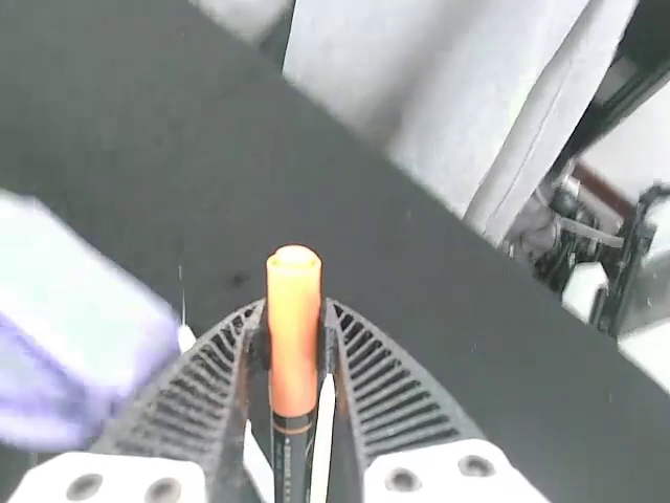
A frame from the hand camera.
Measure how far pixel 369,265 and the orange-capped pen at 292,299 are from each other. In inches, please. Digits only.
11
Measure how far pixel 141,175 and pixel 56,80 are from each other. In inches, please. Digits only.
5
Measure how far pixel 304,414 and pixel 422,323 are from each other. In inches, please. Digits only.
11
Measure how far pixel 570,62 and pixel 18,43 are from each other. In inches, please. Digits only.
22
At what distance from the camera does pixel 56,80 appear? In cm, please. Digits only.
40
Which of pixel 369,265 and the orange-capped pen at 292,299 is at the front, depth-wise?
orange-capped pen at 292,299
